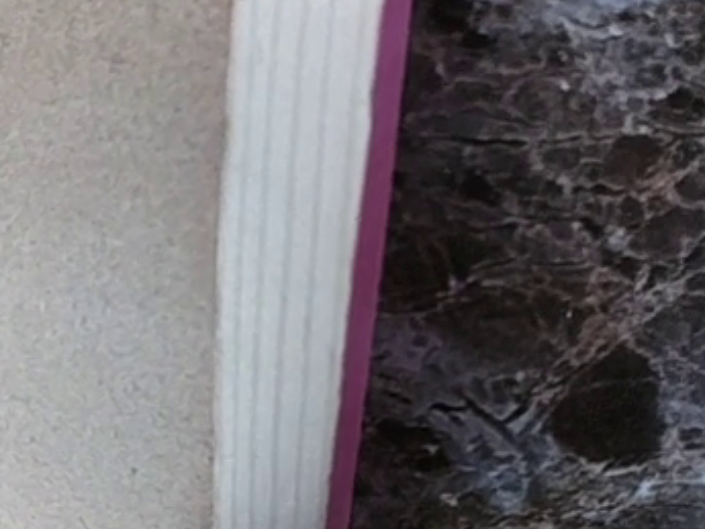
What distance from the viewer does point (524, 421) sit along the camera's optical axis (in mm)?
90

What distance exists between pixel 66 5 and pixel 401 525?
0.287 feet

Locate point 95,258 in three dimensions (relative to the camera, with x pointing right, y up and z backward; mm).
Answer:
(-36, 1, -93)

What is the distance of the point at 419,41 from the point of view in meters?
0.078

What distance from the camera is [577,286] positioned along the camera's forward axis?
0.272ft

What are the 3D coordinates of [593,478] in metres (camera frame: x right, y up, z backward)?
(0.033, -0.030, -0.090)

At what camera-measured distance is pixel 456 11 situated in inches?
3.01

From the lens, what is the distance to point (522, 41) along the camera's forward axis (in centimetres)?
7.6

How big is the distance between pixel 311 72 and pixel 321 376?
0.036 meters

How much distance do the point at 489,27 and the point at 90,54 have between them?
0.051 metres

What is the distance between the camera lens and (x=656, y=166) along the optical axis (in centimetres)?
7.7

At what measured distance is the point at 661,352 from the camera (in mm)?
83

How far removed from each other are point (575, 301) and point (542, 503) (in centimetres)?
3.1

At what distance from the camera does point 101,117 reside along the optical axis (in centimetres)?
8.8

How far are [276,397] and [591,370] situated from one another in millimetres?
40

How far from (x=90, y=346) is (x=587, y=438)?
2.81 inches

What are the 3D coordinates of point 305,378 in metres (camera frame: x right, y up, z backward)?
(-0.006, -0.014, -0.084)

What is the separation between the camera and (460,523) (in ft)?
0.316
